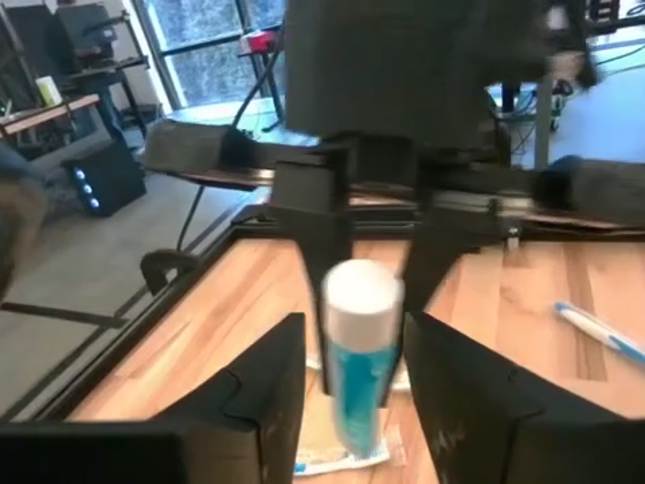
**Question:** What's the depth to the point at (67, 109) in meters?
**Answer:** 3.36

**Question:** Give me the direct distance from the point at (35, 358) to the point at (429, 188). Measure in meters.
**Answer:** 2.46

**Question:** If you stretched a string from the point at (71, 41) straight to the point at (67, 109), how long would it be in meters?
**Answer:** 0.88

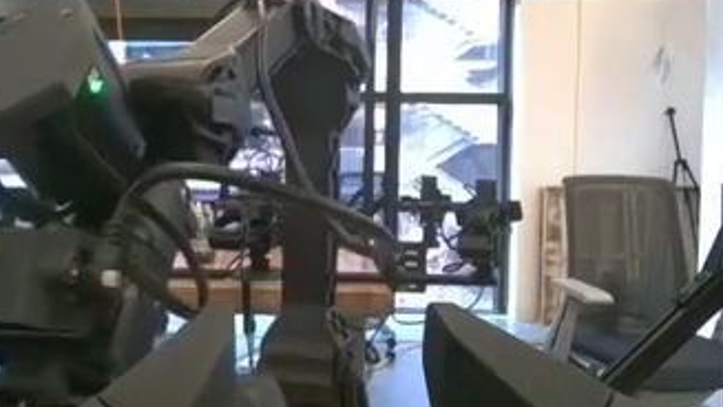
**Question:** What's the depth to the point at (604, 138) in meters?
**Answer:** 4.46

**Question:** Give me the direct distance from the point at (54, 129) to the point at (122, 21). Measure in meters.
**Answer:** 4.50

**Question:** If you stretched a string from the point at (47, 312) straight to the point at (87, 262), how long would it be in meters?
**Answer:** 0.02

